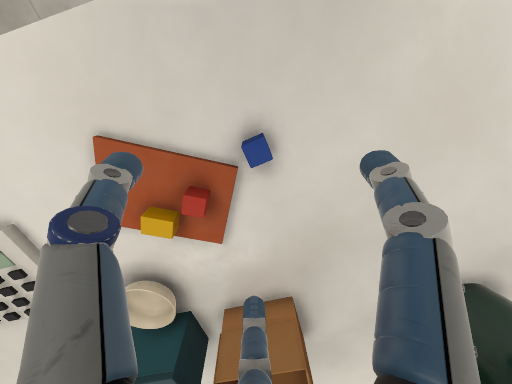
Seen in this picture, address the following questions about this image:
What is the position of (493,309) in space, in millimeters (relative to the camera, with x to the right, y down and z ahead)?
(479, 237, 400)

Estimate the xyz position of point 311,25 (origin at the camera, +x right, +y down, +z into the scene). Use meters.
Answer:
(0.070, -0.210, 0.251)

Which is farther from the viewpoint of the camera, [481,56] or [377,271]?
[377,271]

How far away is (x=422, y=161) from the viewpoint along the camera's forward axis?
33.1 cm

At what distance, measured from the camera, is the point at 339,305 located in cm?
49.0

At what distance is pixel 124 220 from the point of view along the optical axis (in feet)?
1.17

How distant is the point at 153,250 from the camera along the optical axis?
1.327ft

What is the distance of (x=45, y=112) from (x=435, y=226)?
446mm

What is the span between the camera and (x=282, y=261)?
42.3 cm

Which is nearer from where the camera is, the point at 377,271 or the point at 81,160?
the point at 81,160

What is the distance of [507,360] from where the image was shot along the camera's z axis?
0.35 m

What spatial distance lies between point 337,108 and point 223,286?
42.3 cm

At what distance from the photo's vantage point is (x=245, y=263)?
16.70 inches

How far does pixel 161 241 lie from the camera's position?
15.54 inches

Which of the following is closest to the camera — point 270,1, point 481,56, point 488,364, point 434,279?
point 434,279

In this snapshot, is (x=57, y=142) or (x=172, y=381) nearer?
(x=57, y=142)

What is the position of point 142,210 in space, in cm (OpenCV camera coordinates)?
(-20.0, 3.3, 34.9)

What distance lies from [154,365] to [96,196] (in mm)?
496

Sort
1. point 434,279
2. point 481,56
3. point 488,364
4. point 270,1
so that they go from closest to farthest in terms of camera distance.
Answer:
1. point 434,279
2. point 270,1
3. point 481,56
4. point 488,364

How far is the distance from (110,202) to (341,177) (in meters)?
0.34

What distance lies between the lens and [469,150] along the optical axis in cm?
32.5

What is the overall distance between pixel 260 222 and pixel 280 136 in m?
0.16

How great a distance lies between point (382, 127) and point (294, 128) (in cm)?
13.6
